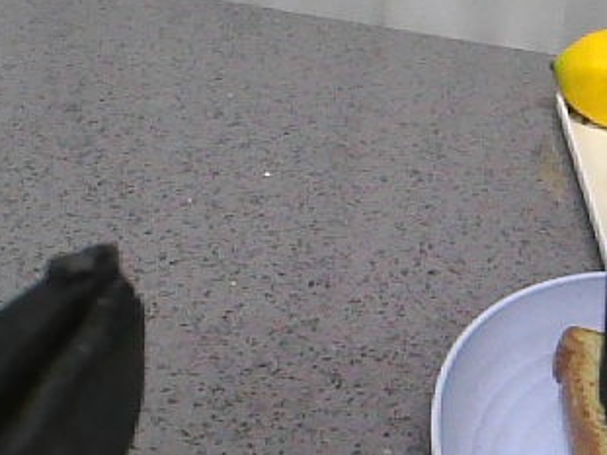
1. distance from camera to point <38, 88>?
56.8 cm.
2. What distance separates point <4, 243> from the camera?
42.8 cm.
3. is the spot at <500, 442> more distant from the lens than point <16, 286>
No.
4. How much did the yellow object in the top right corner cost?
Can't tell from the photo
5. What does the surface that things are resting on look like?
A grey, dark-speckled countertop
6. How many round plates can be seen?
There is one round plate.
